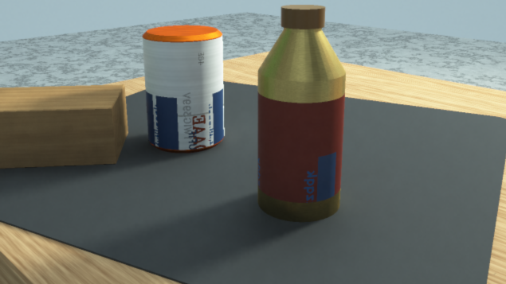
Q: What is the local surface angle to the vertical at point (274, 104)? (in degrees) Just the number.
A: 0
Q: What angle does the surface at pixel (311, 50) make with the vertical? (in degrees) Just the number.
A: 32
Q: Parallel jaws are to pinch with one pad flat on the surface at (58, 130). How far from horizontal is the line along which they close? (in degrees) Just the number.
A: 0
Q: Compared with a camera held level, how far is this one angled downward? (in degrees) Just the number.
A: 21
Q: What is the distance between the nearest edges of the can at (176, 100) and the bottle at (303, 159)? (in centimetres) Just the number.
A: 9.7
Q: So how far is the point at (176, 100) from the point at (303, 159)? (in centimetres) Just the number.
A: 16.1
